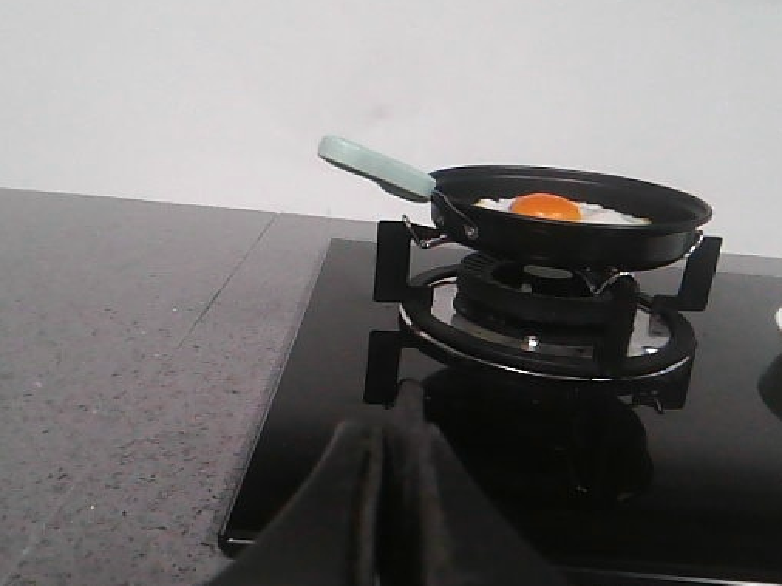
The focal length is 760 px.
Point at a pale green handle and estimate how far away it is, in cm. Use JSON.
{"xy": [373, 167], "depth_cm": 35.7}
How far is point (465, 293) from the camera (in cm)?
44.6
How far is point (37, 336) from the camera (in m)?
0.406
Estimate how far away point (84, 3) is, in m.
0.662
